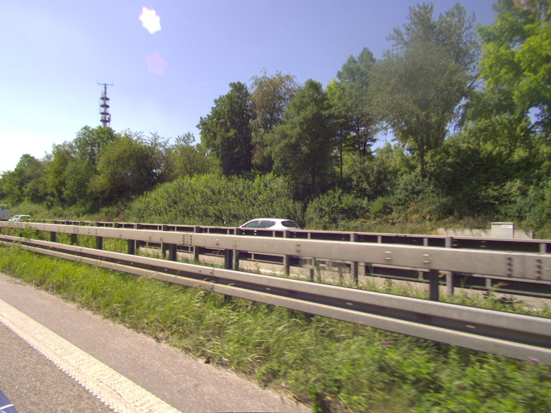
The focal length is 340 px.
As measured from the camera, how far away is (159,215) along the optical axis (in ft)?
143

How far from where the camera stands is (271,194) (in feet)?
111

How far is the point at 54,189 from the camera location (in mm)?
74924

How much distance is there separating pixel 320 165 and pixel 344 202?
5.18m

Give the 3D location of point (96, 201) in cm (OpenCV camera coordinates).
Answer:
(-3595, -89, 6661)

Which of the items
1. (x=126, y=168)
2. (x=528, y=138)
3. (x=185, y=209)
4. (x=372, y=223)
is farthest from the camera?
(x=126, y=168)

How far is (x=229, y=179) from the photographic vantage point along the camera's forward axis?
133 ft

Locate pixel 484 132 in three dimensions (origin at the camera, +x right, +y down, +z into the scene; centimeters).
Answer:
(2993, -1038, 5185)

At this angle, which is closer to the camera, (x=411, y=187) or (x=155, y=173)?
(x=411, y=187)

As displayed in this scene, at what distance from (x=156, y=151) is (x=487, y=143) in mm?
53616

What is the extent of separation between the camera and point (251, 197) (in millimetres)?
35296

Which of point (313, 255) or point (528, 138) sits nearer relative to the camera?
point (313, 255)

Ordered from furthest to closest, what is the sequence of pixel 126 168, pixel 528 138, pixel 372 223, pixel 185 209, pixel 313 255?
pixel 126 168, pixel 528 138, pixel 185 209, pixel 372 223, pixel 313 255

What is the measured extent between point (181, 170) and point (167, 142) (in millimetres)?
11061

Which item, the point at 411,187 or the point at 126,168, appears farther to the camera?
the point at 126,168

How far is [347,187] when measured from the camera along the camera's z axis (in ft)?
103

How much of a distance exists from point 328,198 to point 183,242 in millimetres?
13467

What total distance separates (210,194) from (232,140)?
21.8ft

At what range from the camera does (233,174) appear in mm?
40812

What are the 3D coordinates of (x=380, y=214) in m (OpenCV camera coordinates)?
(8.09, 0.62, 27.46)

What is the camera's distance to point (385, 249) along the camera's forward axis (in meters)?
3.29

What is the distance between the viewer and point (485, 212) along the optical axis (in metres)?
24.0

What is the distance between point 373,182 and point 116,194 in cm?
4850
